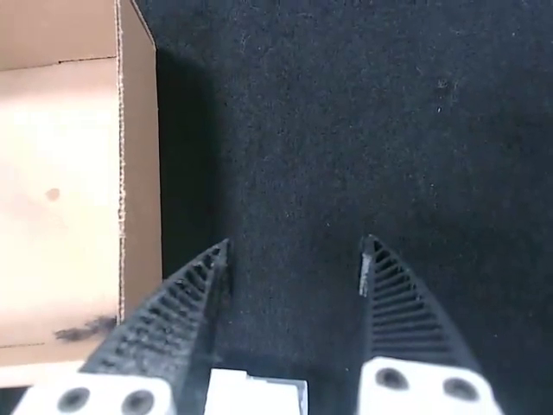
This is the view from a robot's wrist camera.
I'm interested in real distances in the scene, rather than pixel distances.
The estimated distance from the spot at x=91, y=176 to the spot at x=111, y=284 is 54 mm.
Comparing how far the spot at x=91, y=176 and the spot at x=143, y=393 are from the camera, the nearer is the spot at x=143, y=393.
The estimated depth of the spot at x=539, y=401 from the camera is 161 mm.
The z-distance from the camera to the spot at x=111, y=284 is 184 mm.
